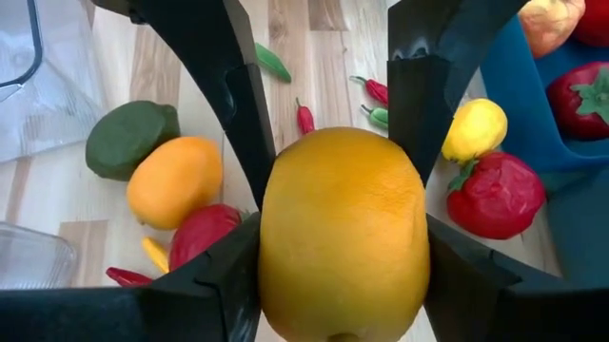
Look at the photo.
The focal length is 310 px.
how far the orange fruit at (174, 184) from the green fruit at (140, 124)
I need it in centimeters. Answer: Around 6.0 centimeters.
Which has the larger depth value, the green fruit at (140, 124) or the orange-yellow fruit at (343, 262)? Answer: My answer is the green fruit.
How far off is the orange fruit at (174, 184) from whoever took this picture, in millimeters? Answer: The orange fruit at (174, 184) sits about 222 millimeters away.
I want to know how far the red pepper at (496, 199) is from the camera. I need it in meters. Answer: 0.223 meters, roughly.
